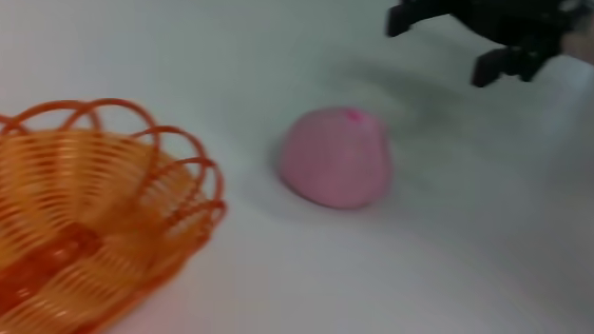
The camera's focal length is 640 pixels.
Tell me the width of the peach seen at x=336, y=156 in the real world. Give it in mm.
61
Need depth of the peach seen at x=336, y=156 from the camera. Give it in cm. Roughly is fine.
33
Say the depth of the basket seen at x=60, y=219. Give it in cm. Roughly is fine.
28
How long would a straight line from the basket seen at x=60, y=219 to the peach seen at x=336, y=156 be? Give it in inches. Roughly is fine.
5
